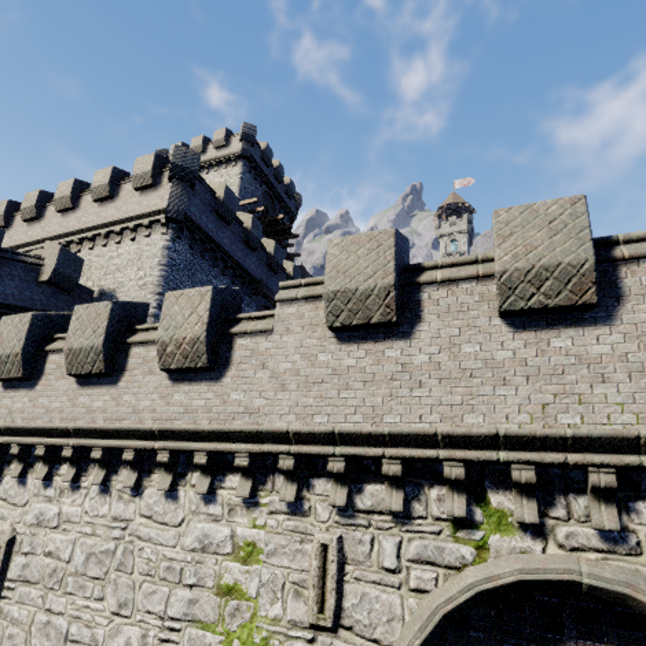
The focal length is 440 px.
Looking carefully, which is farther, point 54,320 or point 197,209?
point 197,209

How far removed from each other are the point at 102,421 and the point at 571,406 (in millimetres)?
9584

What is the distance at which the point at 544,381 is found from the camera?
6.91m

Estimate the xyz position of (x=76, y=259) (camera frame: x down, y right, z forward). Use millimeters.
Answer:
(-3032, -11896, 20881)

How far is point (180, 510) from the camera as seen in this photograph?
8.92m

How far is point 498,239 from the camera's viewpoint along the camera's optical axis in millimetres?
7529

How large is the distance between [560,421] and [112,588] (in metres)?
9.34

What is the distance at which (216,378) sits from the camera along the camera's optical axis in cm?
926

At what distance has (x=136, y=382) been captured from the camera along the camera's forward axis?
33.0 feet

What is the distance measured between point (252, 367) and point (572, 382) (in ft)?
18.7

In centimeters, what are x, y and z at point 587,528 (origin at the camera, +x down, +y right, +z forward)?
(300, 384, 638)

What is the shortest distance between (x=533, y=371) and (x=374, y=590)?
4396mm

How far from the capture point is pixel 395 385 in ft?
25.4

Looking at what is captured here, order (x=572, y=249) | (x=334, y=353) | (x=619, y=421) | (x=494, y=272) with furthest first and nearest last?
(x=334, y=353) > (x=494, y=272) > (x=572, y=249) > (x=619, y=421)

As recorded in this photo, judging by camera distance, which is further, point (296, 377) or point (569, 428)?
point (296, 377)

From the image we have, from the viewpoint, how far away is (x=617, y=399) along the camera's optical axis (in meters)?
6.47

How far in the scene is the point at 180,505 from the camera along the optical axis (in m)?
8.98

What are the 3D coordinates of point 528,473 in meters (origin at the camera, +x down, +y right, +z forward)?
(2.28, 3.07, 6.61)

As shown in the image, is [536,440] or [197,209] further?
[197,209]

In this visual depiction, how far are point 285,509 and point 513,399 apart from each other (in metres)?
4.51

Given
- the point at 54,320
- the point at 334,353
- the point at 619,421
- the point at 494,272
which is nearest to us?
the point at 619,421

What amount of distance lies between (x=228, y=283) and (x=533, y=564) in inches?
879

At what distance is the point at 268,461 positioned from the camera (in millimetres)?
8633
